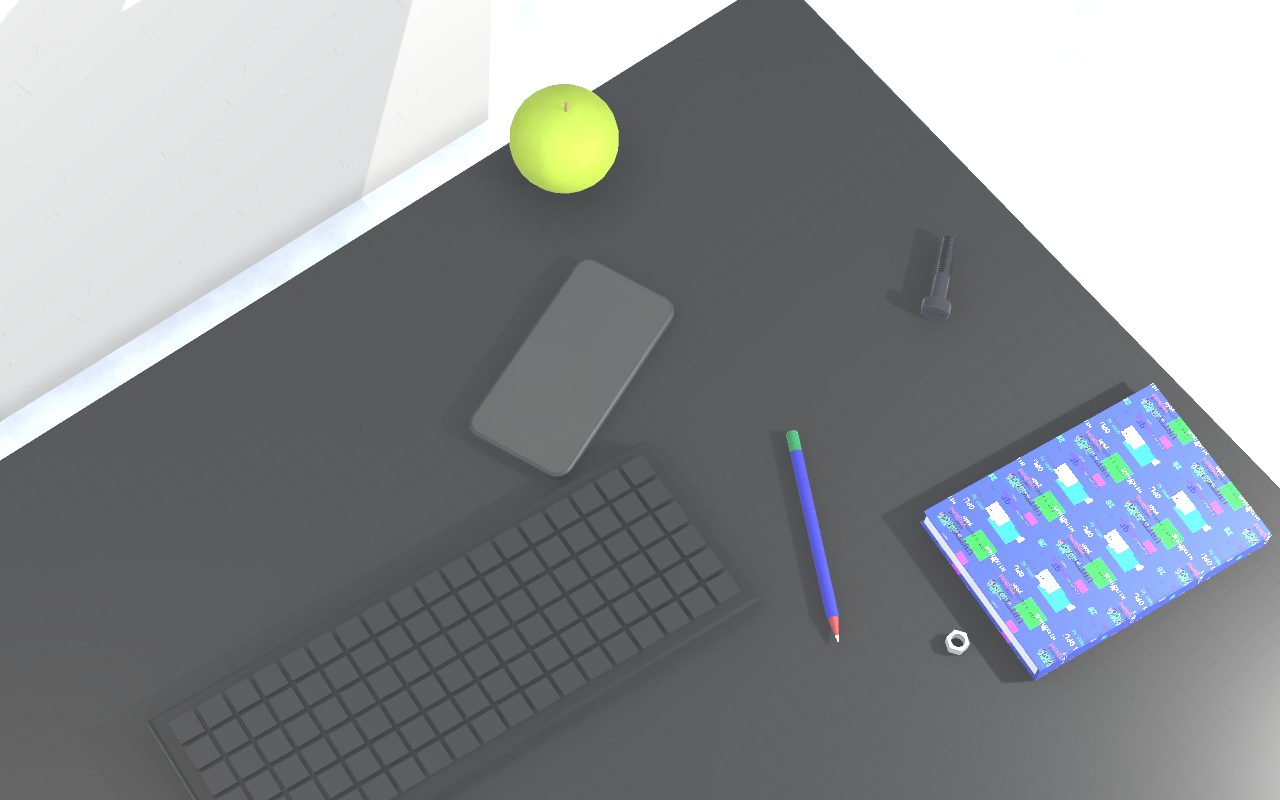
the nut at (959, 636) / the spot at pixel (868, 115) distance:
0.39 m
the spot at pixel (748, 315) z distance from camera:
1.81 m
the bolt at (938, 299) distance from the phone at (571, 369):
0.25 m
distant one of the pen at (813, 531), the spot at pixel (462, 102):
The spot at pixel (462, 102)
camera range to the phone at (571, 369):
1.77 m
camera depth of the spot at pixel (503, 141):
2.58 m
